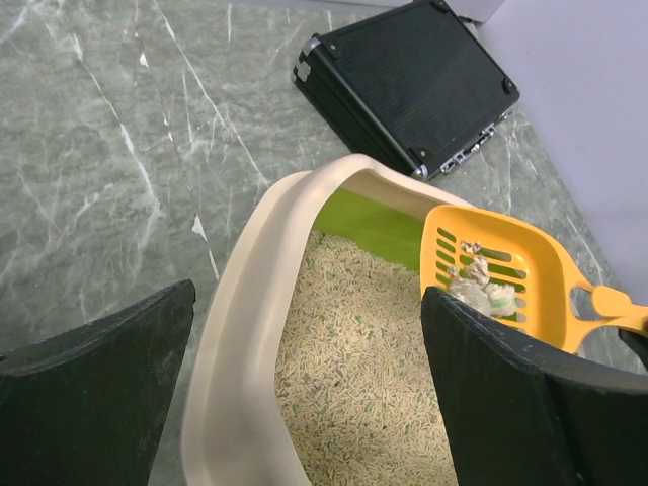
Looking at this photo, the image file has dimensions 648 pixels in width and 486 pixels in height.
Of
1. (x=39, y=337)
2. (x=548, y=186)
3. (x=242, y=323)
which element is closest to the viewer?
(x=242, y=323)

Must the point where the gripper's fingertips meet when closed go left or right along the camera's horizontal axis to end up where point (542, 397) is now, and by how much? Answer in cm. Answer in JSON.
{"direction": "right", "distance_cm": 4.3}

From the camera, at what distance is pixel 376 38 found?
48.8 centimetres

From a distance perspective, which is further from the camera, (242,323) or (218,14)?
(218,14)

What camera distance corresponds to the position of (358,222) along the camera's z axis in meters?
0.386

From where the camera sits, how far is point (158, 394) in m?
0.119

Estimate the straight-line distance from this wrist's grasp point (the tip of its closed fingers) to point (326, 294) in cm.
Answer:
23.9

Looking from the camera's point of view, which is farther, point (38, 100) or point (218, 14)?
point (218, 14)

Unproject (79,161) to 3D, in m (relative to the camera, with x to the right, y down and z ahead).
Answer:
(-0.217, -0.075, 0.350)

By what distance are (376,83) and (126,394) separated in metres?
0.437

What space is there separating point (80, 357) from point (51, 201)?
310 millimetres

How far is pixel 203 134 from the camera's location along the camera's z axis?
411 millimetres

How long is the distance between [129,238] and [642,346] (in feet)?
1.369

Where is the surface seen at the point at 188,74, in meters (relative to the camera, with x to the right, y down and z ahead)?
(-0.146, -0.187, 0.431)

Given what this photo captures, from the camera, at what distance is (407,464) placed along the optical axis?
35.9 centimetres

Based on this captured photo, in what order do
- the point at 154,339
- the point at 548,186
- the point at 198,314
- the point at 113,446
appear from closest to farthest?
the point at 113,446, the point at 154,339, the point at 198,314, the point at 548,186

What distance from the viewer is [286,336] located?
1.119 ft

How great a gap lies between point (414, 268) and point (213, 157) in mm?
246

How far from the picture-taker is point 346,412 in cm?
34.8

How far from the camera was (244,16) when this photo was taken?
49.6 centimetres

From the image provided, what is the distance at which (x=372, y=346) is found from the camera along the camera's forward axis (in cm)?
37.7

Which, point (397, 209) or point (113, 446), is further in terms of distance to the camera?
point (397, 209)

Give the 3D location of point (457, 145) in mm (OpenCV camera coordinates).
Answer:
(164, -123, 483)

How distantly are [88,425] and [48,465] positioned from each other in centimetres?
1.1

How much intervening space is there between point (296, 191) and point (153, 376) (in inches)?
7.24

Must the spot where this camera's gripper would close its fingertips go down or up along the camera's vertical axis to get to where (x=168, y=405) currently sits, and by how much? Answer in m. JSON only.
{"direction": "down", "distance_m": 0.034}

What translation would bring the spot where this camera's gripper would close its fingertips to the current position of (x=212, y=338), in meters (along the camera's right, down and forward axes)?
(-0.067, 0.044, 0.111)
